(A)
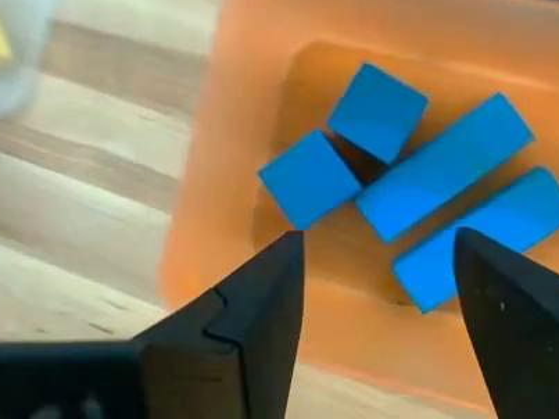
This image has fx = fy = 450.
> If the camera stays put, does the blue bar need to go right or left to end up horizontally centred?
Left.
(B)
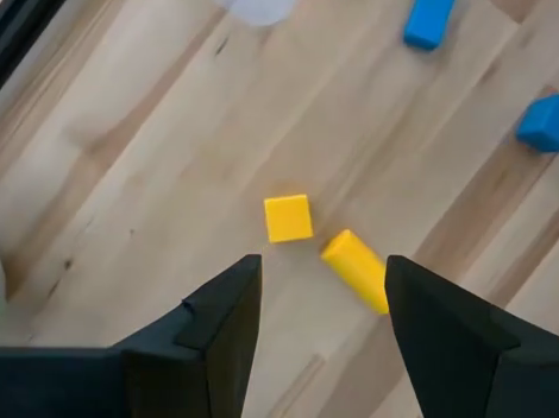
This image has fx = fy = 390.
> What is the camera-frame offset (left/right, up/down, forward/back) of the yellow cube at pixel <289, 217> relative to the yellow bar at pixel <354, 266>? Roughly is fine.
Left: 46mm; up: 36mm; back: 8mm.
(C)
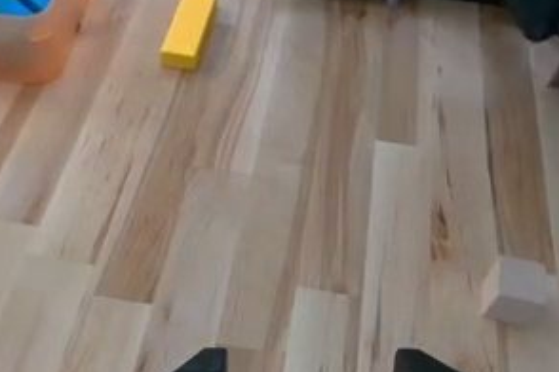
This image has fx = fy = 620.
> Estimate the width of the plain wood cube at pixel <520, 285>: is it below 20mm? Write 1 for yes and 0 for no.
0
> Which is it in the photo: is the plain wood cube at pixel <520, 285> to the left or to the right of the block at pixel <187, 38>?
Right.
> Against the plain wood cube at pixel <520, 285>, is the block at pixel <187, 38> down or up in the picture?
Up.
